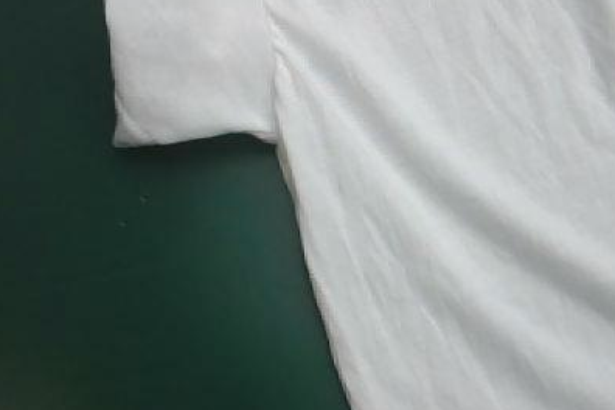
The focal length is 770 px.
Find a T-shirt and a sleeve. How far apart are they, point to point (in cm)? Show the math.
T-shirt: pixel (558, 163), depth ~ 31.5 cm
Sleeve: pixel (191, 47), depth ~ 31.9 cm
Difference across the image ~ 15.8 cm
Depth difference = 31.9 - 31.5 = 0.4 cm
Distance = sqrt(difference across the image**2 + depth difference**2) = sqrt(15.8**2 + 0.4**2) = 15.8 cm
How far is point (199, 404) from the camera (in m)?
0.31
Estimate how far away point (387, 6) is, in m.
0.33
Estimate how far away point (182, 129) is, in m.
0.32
